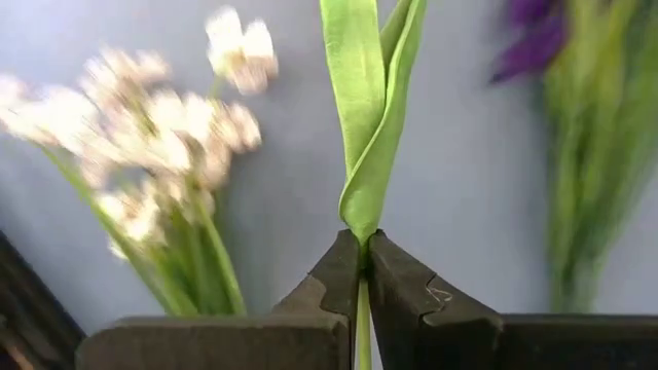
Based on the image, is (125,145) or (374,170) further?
(125,145)

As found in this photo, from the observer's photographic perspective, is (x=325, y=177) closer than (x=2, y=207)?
Yes

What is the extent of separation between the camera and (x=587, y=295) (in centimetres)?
15.7

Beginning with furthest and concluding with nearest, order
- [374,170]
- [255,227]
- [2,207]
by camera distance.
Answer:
[2,207], [255,227], [374,170]

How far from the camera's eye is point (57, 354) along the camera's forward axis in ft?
0.647

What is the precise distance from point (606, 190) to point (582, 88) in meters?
0.047

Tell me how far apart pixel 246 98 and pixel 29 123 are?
9.0cm

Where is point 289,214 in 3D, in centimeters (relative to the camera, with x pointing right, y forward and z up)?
(-2.3, 18.0, -1.4)

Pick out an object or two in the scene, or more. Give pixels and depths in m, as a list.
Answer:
- folded leaf [370,122]: 0.100 m

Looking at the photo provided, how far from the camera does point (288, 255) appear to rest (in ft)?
0.599

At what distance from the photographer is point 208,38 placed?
0.178m

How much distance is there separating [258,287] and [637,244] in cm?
19.0

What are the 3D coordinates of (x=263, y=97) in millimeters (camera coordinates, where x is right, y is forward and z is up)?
(-36, 177, 48)

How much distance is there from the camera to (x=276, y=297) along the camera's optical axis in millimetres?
186

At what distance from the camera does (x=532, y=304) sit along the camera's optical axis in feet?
0.541

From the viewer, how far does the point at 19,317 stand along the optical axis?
198mm

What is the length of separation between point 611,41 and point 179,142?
0.187 metres

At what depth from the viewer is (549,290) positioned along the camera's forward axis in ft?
0.535
